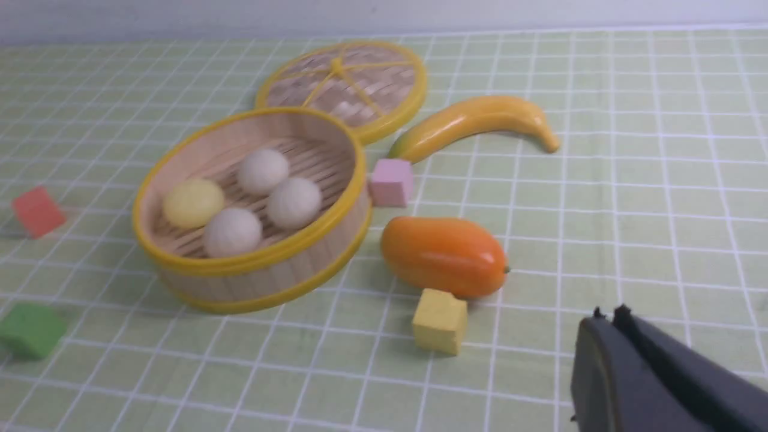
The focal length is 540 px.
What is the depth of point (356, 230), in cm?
51.1
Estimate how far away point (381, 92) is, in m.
0.660
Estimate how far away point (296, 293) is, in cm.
48.7
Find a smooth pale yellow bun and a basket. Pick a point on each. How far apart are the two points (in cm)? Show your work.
Smooth pale yellow bun: pixel (193, 203), depth ≈ 52.1 cm
Basket: pixel (246, 282), depth ≈ 46.3 cm
Gap in the image plane ≈ 9.7 cm
Depth gap = 52.1 - 46.3 = 5.8 cm
Straight-line distance = √(gap in the image plane² + depth gap²) = √(9.7² + 5.8²) = 11.3 cm
